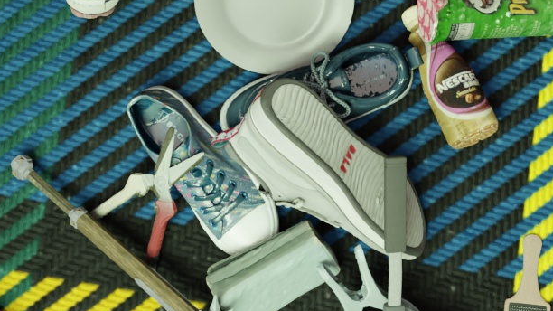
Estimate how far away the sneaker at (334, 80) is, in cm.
91.4
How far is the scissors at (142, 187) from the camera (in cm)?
90.7
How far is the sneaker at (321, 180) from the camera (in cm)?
89.0
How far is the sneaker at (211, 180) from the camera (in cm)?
91.6
